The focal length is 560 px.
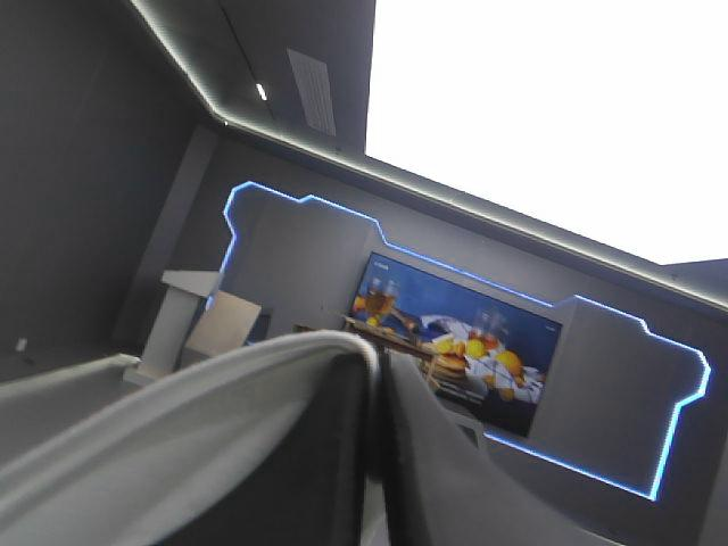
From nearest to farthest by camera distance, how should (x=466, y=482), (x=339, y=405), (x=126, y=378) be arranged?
(x=466, y=482) < (x=339, y=405) < (x=126, y=378)

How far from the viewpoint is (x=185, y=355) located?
4.328 meters

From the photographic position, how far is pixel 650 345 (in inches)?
199.64

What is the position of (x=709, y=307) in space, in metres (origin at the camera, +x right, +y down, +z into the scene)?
(3.041, 0.538, 4.981)

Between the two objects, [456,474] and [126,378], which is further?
[126,378]

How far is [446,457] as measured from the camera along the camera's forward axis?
79 millimetres

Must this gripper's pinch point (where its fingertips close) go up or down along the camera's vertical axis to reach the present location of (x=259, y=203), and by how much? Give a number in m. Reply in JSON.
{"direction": "up", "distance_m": 0.439}

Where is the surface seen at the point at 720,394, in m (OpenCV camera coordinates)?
(3.172, 1.311, 5.027)

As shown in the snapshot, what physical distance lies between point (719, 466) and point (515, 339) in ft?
6.680

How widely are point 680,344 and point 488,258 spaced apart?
1859 mm

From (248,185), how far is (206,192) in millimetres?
389

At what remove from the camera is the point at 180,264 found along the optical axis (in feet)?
16.783

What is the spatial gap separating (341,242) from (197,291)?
136.4cm

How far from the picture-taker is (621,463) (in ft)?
15.928

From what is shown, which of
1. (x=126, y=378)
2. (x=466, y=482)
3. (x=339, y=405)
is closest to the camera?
(x=466, y=482)

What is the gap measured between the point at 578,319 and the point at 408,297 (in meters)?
1.543

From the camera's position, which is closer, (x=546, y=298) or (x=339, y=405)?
(x=339, y=405)

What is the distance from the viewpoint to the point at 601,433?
489.6cm

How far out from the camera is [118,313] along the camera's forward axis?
5096mm

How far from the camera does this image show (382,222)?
5218 millimetres

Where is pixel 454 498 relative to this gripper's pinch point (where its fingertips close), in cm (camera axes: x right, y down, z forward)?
(1.0, -0.1, -5.4)

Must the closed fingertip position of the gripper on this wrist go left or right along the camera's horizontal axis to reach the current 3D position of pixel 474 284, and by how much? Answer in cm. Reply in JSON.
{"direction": "right", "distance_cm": 101.7}

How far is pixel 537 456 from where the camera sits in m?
4.822

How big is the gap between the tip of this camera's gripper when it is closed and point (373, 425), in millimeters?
13

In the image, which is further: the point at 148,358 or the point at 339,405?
the point at 148,358

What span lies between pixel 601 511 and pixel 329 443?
218.35 inches

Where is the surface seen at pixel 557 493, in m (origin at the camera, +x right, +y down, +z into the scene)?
(1.644, 2.081, 4.778)
